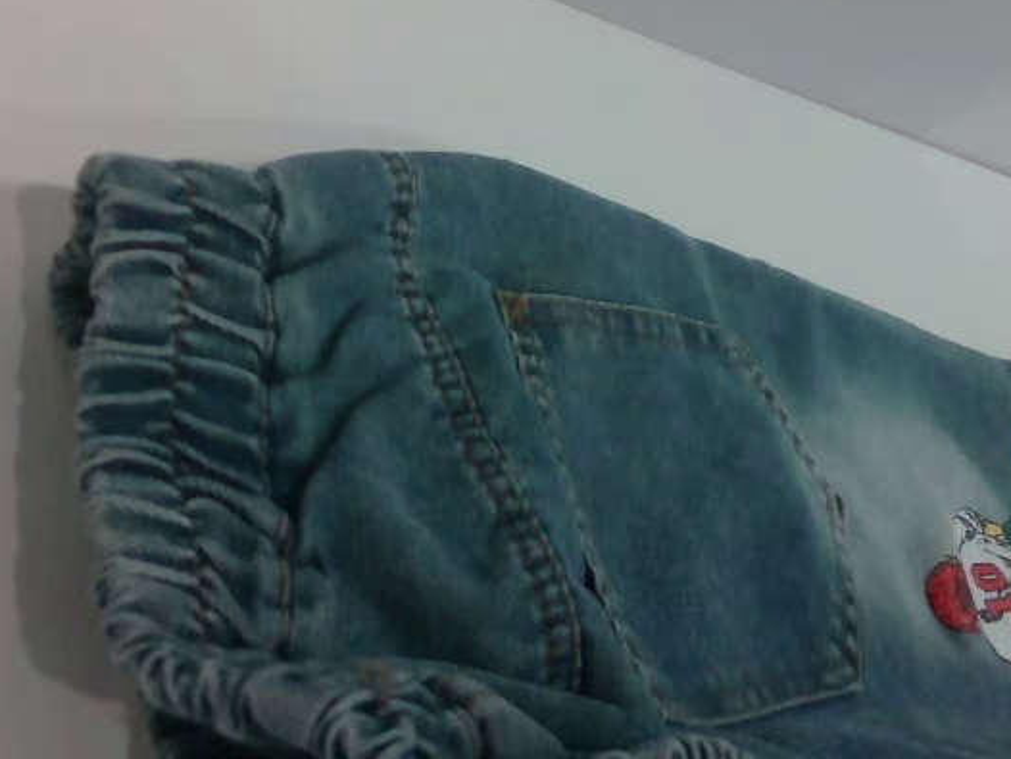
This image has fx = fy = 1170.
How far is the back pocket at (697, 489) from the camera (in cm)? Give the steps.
True size ≈ 12.2 cm
Edge pixels: (640, 308), (768, 709)
Apparent size = √((768 - 640)² + (709 - 308)²) = 421 px
Depth = focal length · true size / apparent size = 1170 · 12.2 / 421 = 33.9 cm
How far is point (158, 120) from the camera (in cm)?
28.6
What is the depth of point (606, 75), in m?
0.439
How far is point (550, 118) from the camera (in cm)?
40.1
